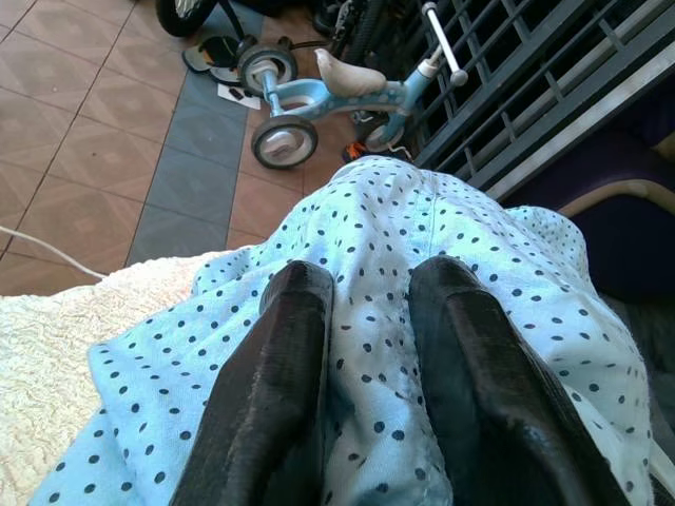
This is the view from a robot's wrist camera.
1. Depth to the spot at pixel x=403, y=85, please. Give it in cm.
119.7 centimetres.
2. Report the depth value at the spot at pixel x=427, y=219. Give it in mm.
140 millimetres.
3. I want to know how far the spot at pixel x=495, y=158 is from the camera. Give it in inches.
41.2 inches.
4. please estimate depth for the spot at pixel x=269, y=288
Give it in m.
0.086 metres.
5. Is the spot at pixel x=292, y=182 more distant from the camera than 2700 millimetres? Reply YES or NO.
NO.
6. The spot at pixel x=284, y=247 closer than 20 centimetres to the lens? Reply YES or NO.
YES.
